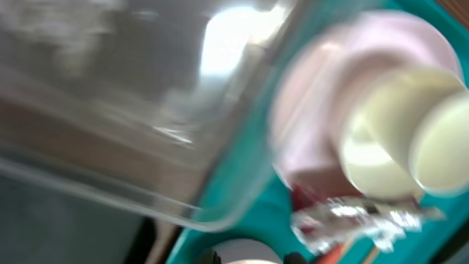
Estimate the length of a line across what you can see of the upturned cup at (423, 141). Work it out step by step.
Physical size ≈ 9.5 cm
Edge pixels: (423, 67), (424, 190)
Size in pixels = √((424 - 423)² + (190 - 67)²) = 123 px
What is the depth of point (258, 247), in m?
0.32
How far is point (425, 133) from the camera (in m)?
0.21
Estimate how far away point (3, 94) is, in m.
0.23
